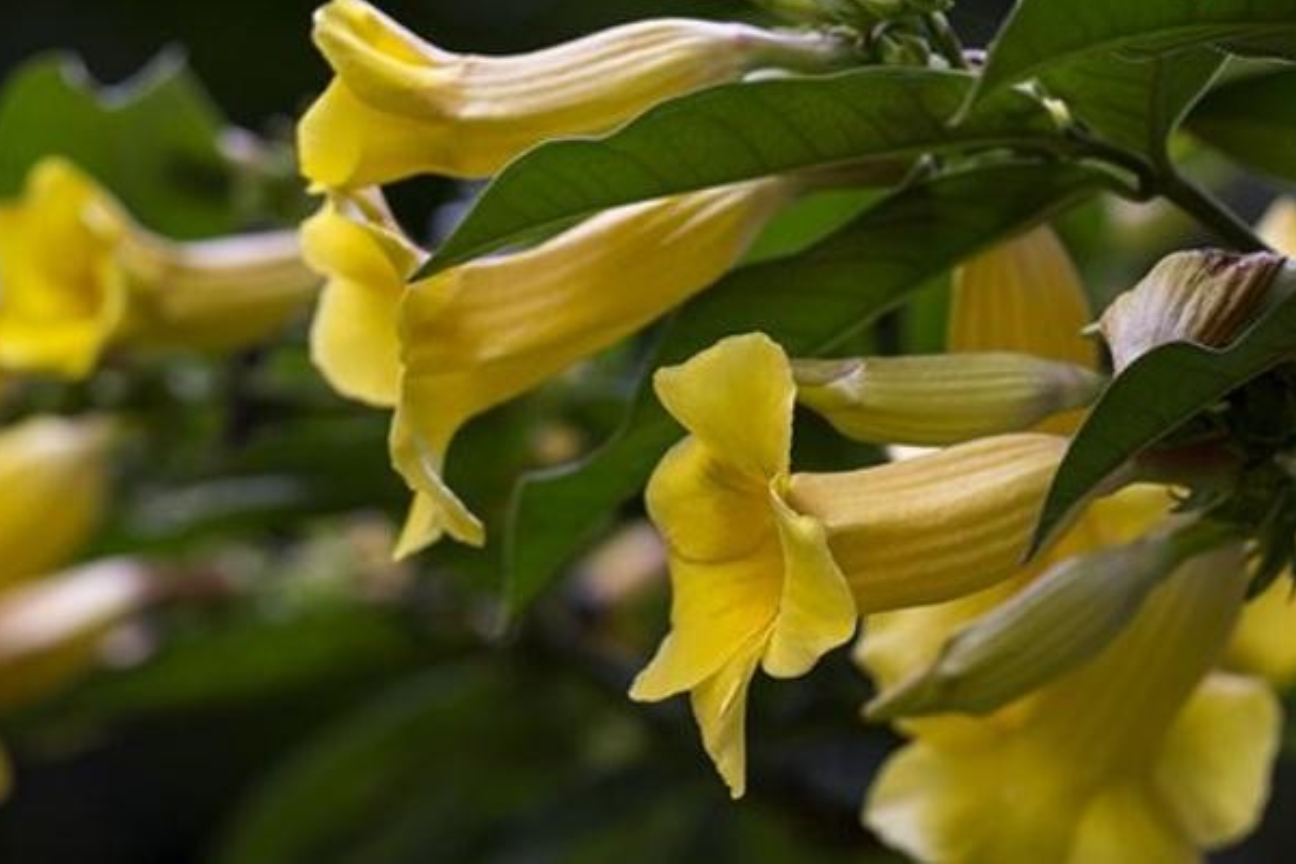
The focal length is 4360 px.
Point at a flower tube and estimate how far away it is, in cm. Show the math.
Location: (510, 93)
Endpoints: (303, 119), (847, 46)
Apparent size = sqrt((847 - 303)^2 + (119 - 46)^2) = 549 px
Real size ≈ 6.6 cm
Distance from the camera = focal length * real size / apparent size = 4360 * 6.6 / 549 = 52.4 cm
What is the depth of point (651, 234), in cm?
52.6
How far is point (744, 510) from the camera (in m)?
0.489
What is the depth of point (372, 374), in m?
0.537
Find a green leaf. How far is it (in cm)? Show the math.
Location: (733, 147)
Endpoints: (417, 273), (1031, 100)
Apparent size = sqrt((1031 - 417)^2 + (273 - 100)^2) = 638 px
Real size ≈ 7.3 cm
Distance from the camera = focal length * real size / apparent size = 4360 * 7.3 / 638 = 49.9 cm
